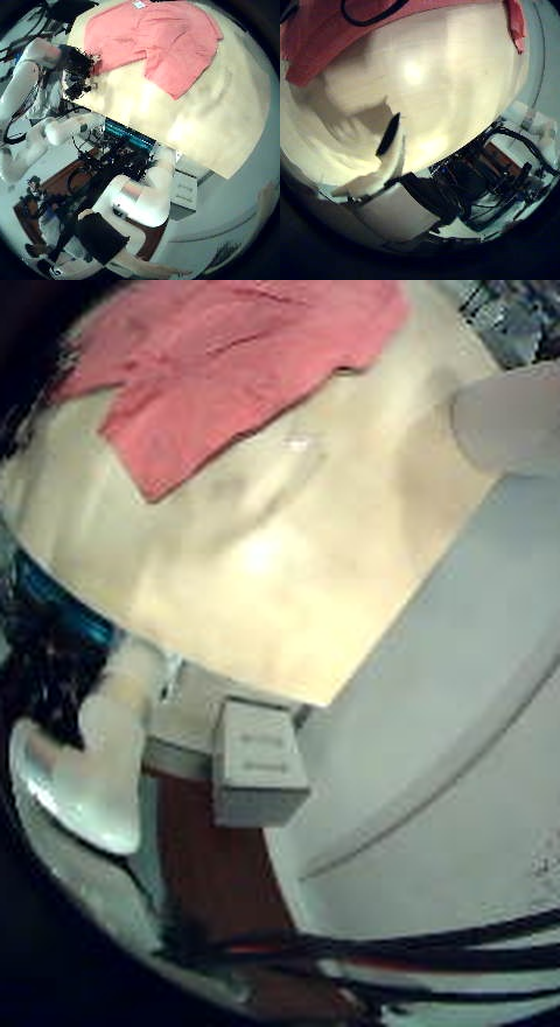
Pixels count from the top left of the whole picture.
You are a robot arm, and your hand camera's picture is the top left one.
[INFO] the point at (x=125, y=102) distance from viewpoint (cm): 35.7
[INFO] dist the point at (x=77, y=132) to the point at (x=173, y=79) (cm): 46.8
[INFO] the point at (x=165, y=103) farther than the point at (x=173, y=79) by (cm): 5.6
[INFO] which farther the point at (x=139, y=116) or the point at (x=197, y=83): point at (x=139, y=116)
